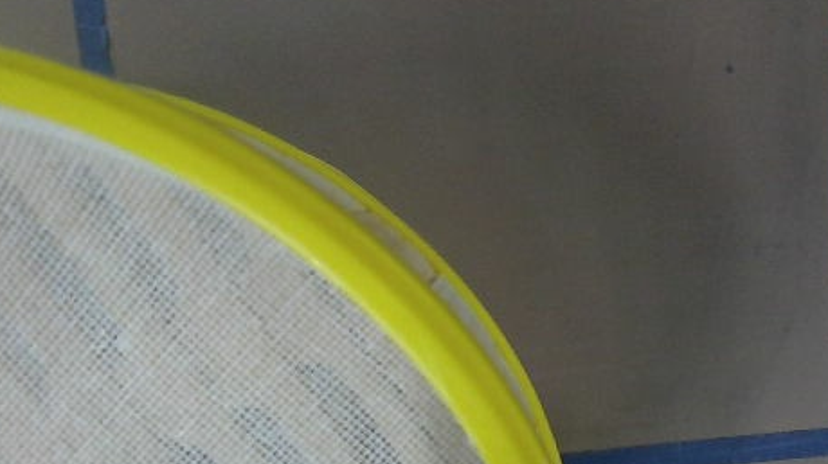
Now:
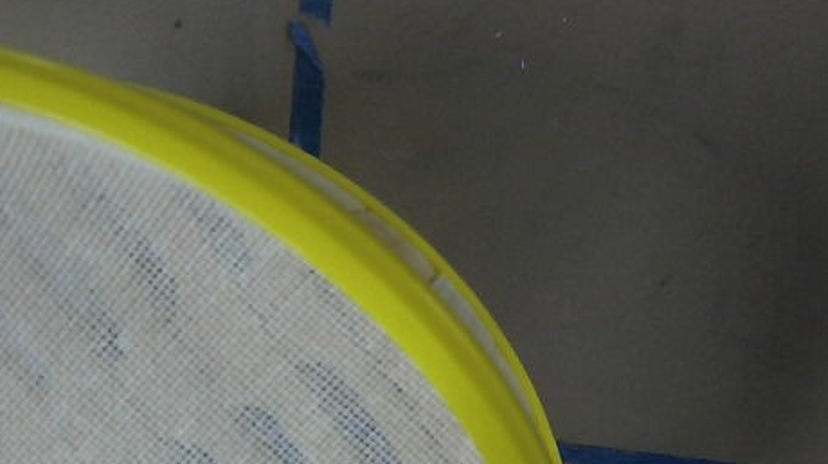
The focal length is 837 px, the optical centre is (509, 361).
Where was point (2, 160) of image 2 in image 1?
moved
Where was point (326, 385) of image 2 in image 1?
moved
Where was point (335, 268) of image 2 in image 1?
moved
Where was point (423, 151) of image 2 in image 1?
out of view
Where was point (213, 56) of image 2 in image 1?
[767, 89]
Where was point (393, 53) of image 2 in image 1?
out of view
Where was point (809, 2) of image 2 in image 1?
out of view
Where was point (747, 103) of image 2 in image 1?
out of view
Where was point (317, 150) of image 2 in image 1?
out of view
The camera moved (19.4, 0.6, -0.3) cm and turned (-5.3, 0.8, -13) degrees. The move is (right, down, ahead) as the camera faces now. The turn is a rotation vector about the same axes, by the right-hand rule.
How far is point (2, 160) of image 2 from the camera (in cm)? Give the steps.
Same point in image 1: it moved, so can't triangulate
Depth ≈ 12.9 cm
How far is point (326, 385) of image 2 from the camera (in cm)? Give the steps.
Same point in image 1: it moved, so can't triangulate
Depth ≈ 14.6 cm
